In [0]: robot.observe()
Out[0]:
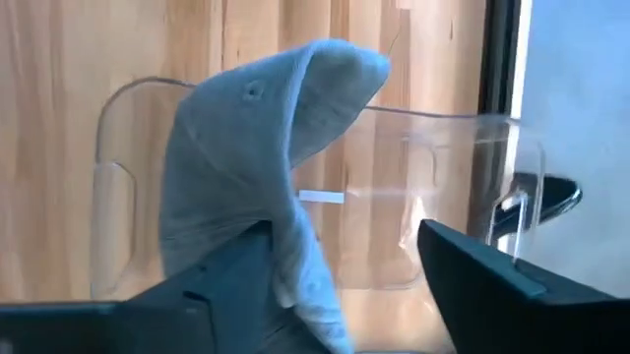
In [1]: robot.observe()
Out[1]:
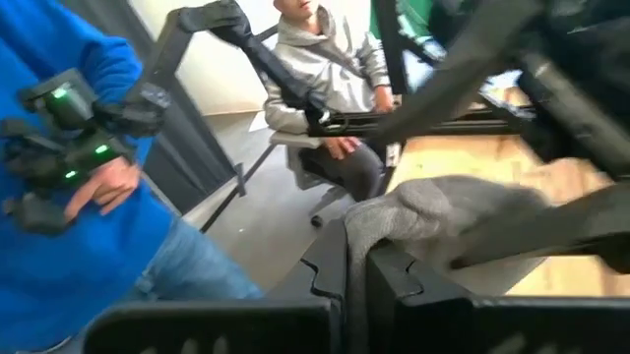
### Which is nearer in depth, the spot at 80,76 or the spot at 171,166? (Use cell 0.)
spot at 171,166

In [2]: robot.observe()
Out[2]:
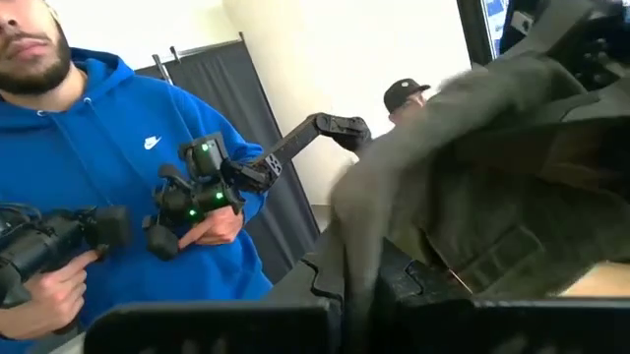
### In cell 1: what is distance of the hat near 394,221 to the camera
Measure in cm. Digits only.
9.6

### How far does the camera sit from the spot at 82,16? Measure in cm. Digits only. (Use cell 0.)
24.9

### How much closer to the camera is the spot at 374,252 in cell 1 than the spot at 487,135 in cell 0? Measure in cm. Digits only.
21.7

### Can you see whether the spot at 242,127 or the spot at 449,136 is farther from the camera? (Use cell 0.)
spot at 449,136

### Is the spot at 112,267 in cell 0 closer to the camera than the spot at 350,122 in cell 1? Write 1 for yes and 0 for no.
1

